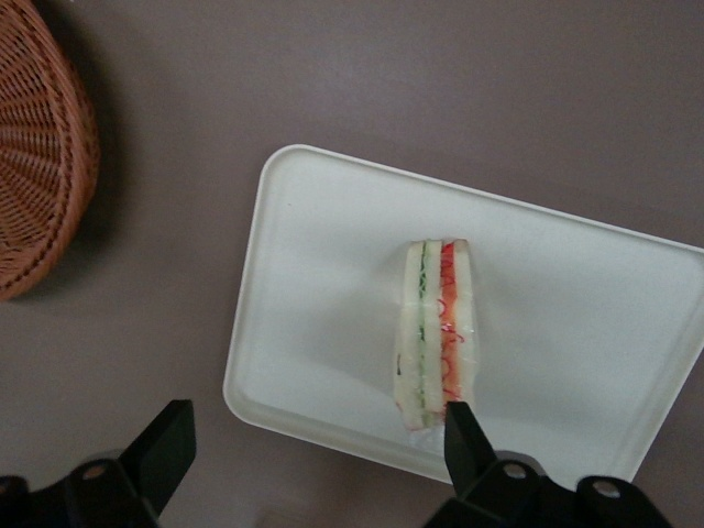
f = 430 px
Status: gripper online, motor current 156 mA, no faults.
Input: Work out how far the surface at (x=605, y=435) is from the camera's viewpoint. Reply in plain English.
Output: Close to 375mm.
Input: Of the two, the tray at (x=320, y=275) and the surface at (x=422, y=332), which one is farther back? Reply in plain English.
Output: Probably the tray at (x=320, y=275).
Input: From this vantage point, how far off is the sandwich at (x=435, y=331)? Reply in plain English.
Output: It's about 314mm away.
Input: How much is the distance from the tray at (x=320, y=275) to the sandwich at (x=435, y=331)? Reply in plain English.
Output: Looks like 114mm.
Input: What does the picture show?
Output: A wrapped sandwich lies on a white tray on a grey-brown surface, with part of a wicker basket at the left and two black gripper fingers at the bottom.
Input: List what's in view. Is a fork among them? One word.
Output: No
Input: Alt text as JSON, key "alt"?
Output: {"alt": "A wrapped sandwich on a white tray, with a woven basket at the left and black gripper fingers below"}
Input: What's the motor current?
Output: 156 mA
